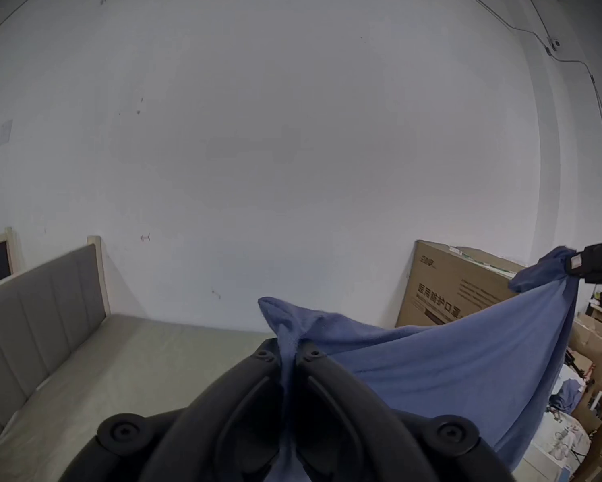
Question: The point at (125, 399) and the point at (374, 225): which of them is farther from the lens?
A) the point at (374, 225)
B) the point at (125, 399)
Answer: A

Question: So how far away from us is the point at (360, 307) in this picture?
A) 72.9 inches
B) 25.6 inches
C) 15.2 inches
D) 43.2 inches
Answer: D

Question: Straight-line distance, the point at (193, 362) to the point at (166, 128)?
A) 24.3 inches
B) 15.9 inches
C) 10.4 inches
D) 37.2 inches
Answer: D

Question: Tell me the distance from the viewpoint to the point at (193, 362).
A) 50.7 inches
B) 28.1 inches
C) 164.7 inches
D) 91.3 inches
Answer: B

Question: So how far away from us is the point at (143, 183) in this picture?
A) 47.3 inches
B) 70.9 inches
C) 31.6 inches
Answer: C

